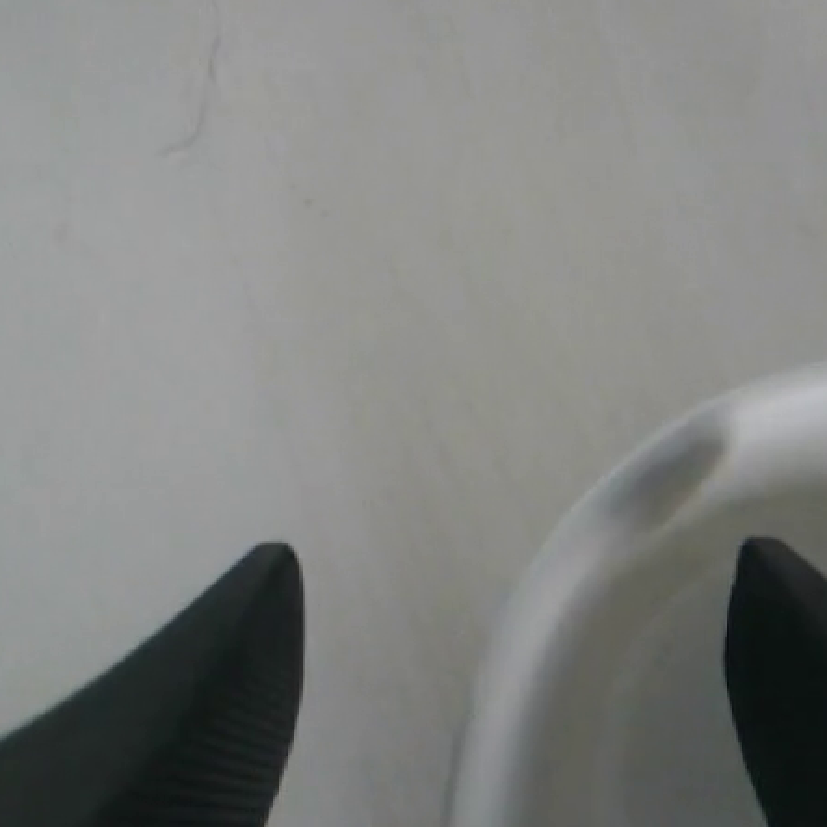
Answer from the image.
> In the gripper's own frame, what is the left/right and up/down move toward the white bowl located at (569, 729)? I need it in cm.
right 0.9 / down 4.3
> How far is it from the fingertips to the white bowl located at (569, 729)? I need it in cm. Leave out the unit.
5.1
